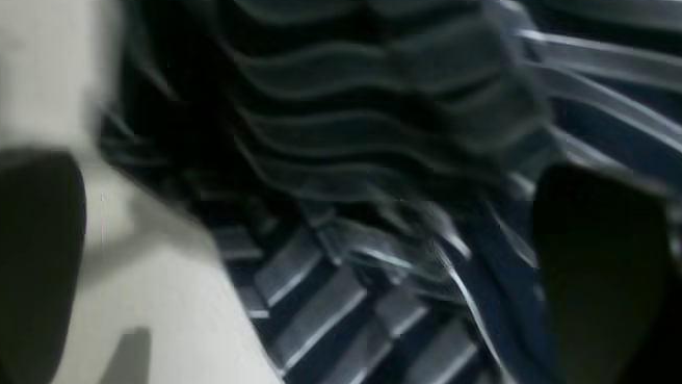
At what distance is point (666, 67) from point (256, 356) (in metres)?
0.224

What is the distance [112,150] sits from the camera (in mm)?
285

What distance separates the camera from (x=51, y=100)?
29.8 cm

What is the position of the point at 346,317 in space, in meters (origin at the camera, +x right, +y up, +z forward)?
(0.002, -0.052, 0.233)

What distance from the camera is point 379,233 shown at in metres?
0.245

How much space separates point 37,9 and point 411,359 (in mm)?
272

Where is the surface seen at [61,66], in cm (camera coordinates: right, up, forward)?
(-15.0, 6.7, 30.3)

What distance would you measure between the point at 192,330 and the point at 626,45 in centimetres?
24.1

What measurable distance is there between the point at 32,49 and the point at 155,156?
3.96 inches

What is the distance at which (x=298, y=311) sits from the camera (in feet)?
0.803

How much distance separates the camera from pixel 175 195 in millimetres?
277

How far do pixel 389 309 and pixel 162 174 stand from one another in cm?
13.2

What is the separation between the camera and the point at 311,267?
9.66 inches

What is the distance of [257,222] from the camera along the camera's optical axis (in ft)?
0.868

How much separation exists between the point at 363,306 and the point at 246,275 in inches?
2.41

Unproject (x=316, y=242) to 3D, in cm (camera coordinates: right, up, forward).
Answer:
(-1.1, -2.3, 25.0)

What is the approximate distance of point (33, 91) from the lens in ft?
0.983

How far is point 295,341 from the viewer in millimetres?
246
